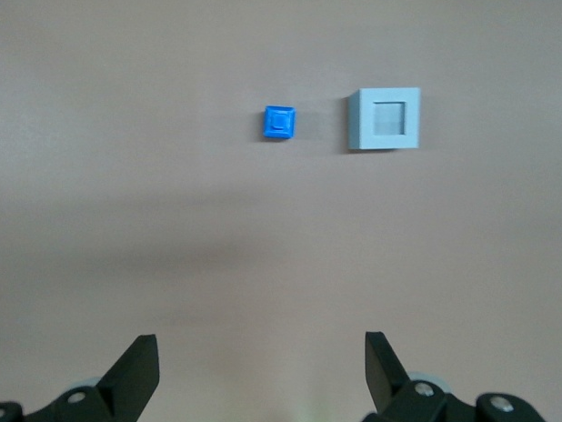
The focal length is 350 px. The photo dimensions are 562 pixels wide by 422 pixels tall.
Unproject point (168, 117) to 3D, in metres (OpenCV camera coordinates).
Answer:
(-0.190, -0.158, 0.595)

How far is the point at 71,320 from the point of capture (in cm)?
64.6

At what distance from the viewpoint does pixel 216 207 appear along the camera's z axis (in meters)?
0.623

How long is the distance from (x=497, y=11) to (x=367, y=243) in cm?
45.8

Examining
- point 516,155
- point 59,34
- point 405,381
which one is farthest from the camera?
point 516,155

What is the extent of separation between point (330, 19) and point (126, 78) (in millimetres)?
353

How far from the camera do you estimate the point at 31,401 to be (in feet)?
2.196

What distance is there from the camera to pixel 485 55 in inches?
23.57

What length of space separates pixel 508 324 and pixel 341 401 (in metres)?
0.368

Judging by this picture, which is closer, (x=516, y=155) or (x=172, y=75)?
(x=172, y=75)

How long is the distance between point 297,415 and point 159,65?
0.702 meters

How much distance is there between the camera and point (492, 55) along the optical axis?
0.599 metres

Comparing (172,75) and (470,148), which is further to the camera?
(470,148)

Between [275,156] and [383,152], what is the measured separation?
0.191 m

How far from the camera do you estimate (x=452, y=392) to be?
0.703 meters

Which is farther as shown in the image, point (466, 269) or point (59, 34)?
point (466, 269)

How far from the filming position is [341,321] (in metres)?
0.667

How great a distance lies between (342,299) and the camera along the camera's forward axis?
2.166 ft

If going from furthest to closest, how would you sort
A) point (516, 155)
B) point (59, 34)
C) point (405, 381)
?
1. point (516, 155)
2. point (59, 34)
3. point (405, 381)

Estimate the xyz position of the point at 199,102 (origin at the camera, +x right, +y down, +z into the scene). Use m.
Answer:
(-0.137, -0.184, 0.593)

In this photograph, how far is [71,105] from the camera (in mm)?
585

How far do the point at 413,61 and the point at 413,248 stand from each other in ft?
1.094

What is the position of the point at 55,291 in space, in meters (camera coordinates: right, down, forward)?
(-0.407, 0.146, 0.636)
